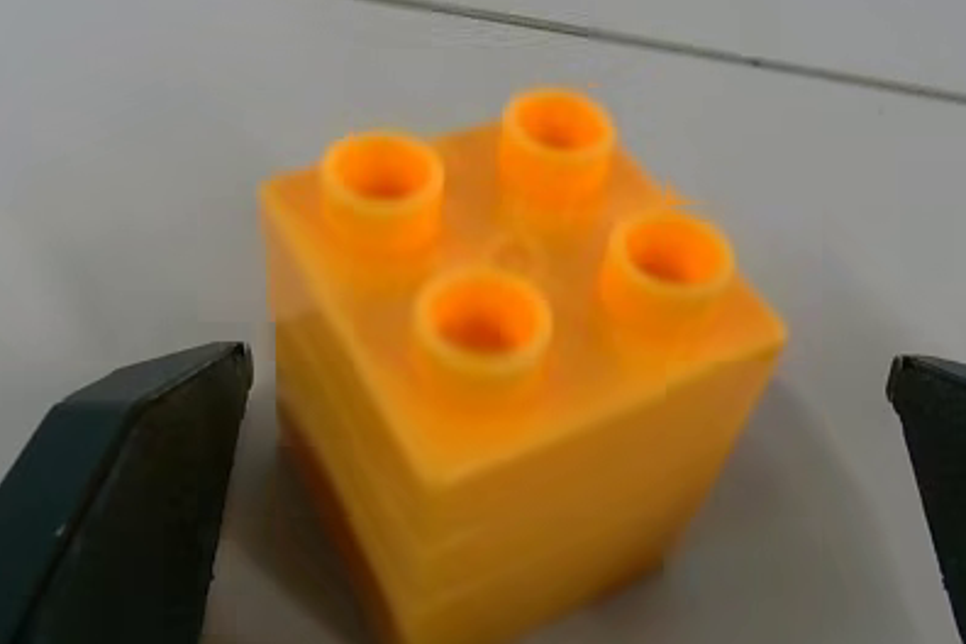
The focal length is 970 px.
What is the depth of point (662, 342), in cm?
8.4
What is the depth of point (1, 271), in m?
0.121
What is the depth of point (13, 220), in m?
0.127
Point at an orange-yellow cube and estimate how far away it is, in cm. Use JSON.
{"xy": [515, 372], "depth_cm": 7.5}
